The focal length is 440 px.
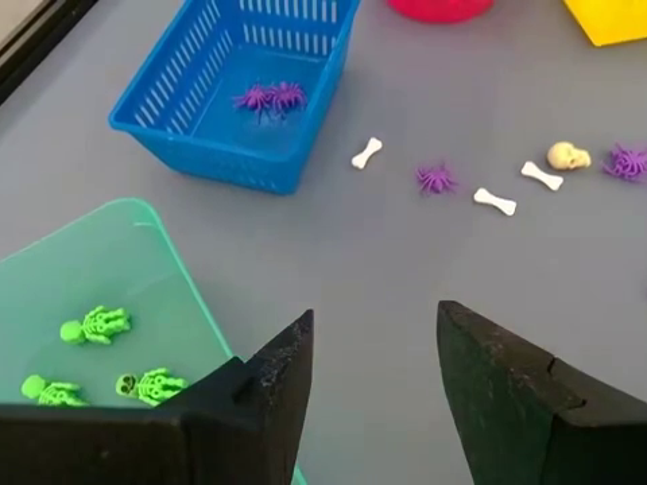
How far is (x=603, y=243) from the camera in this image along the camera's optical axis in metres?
0.252

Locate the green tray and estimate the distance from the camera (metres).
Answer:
(146, 256), 0.243 metres

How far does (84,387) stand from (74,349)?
23mm

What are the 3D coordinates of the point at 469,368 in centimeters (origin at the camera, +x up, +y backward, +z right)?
(-2.4, -8.4, 2.8)

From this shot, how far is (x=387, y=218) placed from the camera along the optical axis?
10.55 inches

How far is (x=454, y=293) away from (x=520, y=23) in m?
0.237

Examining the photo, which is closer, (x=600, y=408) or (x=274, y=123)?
(x=600, y=408)

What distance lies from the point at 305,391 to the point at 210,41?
0.295m

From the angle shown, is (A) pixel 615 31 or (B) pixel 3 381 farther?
(A) pixel 615 31

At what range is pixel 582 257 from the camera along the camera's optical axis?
0.248 meters

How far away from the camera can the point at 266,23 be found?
0.324 meters

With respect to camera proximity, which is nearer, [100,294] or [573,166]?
[100,294]

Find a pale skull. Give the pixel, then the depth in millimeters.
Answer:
[569, 156], 269 millimeters

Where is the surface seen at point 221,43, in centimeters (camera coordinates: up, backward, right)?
(14.8, -32.5, -7.6)

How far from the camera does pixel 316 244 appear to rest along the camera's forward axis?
26.4 centimetres

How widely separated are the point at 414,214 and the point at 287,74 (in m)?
0.148

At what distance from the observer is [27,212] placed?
0.942 ft

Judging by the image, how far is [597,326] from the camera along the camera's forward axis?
0.755 feet

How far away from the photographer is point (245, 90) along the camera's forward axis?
1.055 ft
